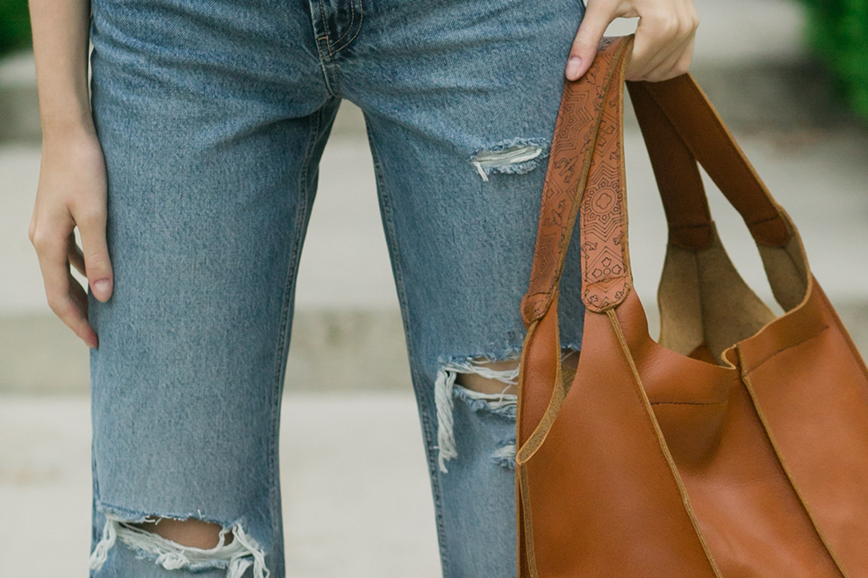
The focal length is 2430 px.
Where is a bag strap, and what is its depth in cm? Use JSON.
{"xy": [570, 168], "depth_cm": 171.9}
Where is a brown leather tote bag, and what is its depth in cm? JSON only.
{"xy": [717, 571], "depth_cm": 162.4}
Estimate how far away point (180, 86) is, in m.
1.715
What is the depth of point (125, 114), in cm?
173.3
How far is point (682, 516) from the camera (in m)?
1.631
